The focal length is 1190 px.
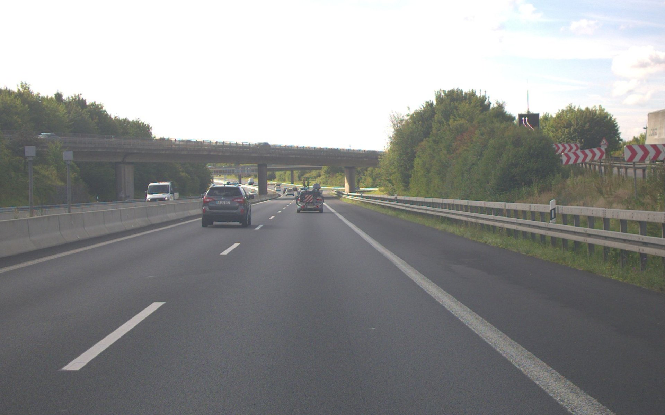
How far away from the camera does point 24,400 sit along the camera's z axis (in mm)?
8473

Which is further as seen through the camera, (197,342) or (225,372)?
(197,342)

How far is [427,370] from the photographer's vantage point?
1005 cm

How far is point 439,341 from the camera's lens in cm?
1205

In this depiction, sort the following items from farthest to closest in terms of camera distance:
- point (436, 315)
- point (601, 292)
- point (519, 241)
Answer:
point (519, 241) → point (601, 292) → point (436, 315)

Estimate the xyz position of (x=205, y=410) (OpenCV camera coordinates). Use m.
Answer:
(-0.85, 1.41, 8.14)

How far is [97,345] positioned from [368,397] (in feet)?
12.6

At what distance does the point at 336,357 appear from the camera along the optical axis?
1075 cm

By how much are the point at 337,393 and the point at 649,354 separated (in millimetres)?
3557

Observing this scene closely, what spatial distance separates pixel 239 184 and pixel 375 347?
116ft

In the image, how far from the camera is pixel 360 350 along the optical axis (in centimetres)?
1135

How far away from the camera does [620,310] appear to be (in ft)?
50.0

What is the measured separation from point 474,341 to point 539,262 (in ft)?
43.2

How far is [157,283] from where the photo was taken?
1891 centimetres

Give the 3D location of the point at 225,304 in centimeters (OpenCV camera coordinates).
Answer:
(-137, 132, 1556)

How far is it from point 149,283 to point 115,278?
2.90 feet

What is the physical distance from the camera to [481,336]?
12.4 meters

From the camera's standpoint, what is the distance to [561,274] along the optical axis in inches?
845

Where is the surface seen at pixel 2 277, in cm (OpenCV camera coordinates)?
(-546, 123, 1978)

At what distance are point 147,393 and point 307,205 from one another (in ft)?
230

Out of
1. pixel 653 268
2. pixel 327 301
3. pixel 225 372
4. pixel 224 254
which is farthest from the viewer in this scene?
pixel 224 254

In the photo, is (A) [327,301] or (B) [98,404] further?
(A) [327,301]
